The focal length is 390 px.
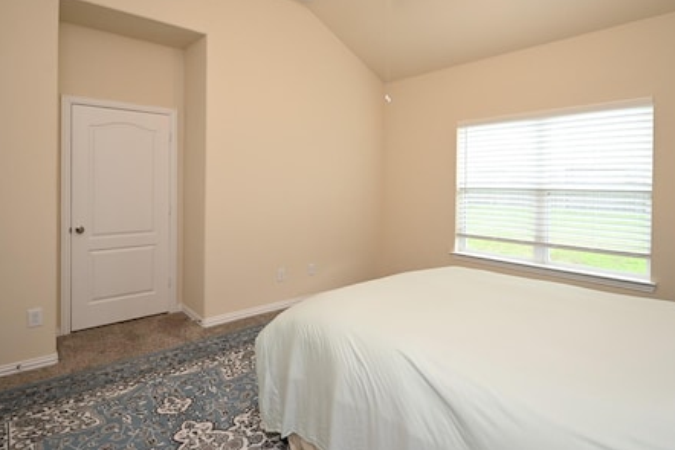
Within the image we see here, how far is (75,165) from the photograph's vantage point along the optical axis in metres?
3.36

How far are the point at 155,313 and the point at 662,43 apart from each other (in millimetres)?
4766

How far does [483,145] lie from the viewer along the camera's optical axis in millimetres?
3837

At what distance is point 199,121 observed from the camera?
11.5 ft

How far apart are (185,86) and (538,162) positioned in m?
3.39

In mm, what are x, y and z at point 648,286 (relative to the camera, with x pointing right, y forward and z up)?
(2335, 2898, -443)

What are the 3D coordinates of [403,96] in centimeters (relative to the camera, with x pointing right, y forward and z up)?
(79, 448, 153)

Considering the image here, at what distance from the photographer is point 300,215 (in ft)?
13.4

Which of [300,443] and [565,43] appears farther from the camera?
[565,43]

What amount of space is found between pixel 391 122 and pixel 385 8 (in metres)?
1.41

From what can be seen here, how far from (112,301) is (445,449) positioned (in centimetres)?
333

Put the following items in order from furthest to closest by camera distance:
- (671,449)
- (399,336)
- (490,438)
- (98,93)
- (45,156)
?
(98,93), (45,156), (399,336), (490,438), (671,449)

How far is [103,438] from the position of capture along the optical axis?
2.09 meters

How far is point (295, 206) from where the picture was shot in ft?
13.3

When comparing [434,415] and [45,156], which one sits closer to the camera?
[434,415]

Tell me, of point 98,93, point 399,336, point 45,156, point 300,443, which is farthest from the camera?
point 98,93

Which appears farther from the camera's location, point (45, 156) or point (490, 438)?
point (45, 156)

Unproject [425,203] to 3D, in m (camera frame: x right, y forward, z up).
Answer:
(1.00, 4.38, 0.26)

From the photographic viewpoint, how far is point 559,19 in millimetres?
2937

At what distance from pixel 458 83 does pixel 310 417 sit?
135 inches

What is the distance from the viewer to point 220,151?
3.50m

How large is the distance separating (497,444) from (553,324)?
2.33ft

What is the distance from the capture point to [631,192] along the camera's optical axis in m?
2.93
